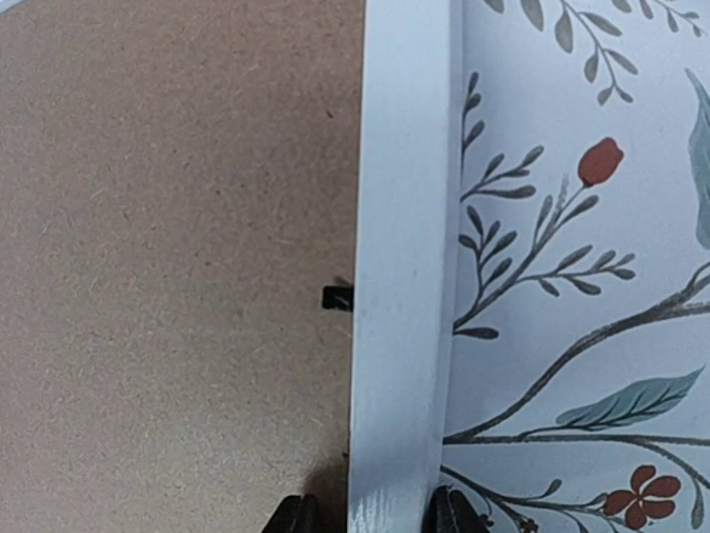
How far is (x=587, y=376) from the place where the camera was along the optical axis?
84mm

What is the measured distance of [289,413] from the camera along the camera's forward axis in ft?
0.313

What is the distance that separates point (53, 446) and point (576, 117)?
0.545 ft

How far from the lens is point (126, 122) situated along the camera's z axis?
10.5cm

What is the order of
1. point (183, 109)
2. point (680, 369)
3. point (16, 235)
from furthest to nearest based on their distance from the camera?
point (16, 235) → point (183, 109) → point (680, 369)

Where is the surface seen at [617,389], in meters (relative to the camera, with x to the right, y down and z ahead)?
(0.050, 0.024, 0.082)

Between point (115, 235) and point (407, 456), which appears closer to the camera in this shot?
point (407, 456)

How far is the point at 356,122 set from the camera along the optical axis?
0.281 feet

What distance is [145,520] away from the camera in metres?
0.115

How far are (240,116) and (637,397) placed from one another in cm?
9.6

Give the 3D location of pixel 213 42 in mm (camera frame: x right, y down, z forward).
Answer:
(-31, -49, 95)

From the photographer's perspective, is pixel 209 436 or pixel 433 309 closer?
pixel 433 309

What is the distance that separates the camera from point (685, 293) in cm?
7.6

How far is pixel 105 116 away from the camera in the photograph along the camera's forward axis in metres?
0.107

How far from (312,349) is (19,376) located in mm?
109

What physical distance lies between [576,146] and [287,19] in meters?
0.062

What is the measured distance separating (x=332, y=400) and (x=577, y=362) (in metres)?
0.048

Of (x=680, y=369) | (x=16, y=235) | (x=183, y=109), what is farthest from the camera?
(x=16, y=235)

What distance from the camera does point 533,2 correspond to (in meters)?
0.081

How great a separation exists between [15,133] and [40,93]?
0.056 feet

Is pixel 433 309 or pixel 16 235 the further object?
pixel 16 235

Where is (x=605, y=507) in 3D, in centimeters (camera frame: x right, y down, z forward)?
(5.2, 5.0, 8.3)

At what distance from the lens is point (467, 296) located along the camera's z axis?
0.091 m
